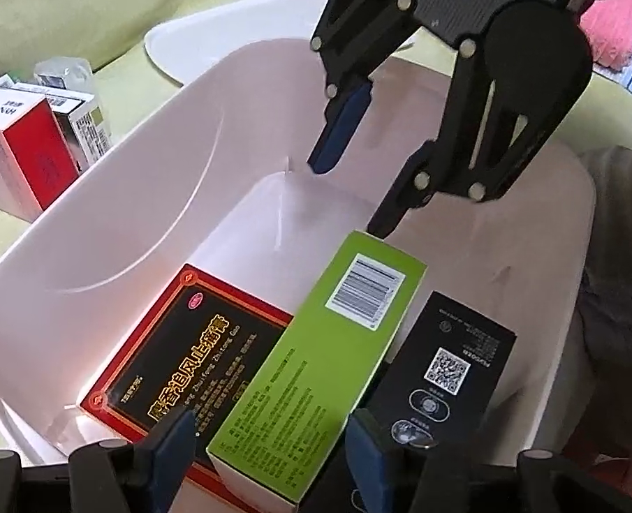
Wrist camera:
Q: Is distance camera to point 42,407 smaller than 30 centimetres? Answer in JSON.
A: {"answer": true}
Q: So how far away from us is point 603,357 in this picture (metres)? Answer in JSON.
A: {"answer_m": 0.419}
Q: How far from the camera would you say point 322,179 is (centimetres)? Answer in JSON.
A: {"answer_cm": 38.8}
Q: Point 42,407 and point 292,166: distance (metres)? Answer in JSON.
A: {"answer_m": 0.243}
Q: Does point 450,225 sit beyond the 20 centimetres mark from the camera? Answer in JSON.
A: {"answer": true}
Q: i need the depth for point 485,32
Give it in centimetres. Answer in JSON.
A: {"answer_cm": 18.4}
